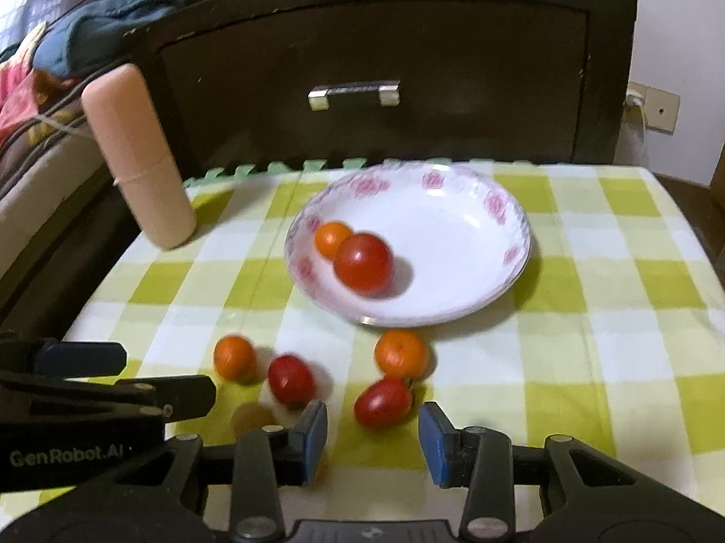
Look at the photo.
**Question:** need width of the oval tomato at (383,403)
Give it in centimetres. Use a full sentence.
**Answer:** The oval tomato at (383,403) has a width of 3.6 centimetres.

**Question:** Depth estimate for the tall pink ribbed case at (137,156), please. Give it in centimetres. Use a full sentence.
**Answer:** The z-distance from the camera to the tall pink ribbed case at (137,156) is 27.7 centimetres.

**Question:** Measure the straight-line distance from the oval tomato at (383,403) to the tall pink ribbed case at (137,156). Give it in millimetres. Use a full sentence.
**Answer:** The distance separating the oval tomato at (383,403) and the tall pink ribbed case at (137,156) is roughly 289 millimetres.

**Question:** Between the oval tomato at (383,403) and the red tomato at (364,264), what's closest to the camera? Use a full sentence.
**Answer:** The nearer to the camera, of the oval tomato at (383,403) and the red tomato at (364,264), is the oval tomato.

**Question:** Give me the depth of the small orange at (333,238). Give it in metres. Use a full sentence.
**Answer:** Along the camera's viewing axis, the small orange at (333,238) is 0.289 metres out.

